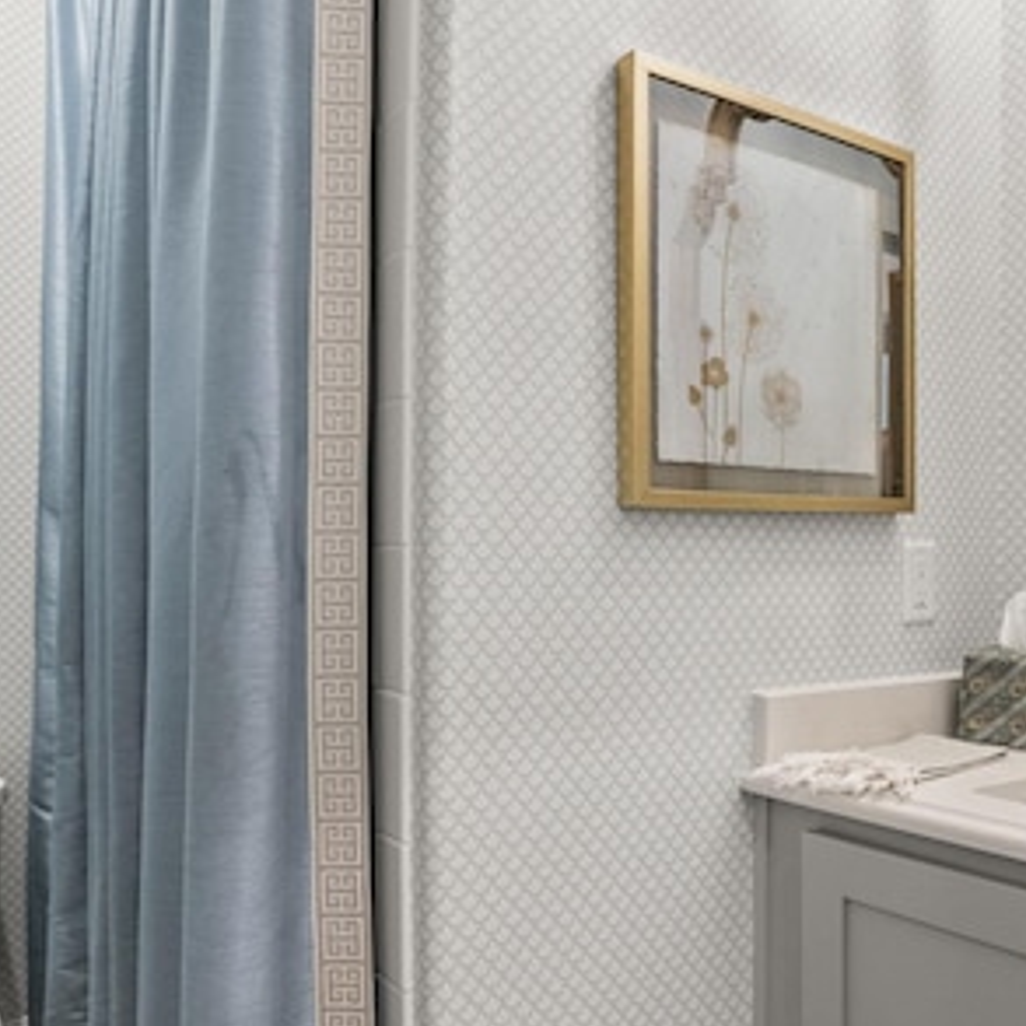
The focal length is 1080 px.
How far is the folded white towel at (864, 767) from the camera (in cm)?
136.3
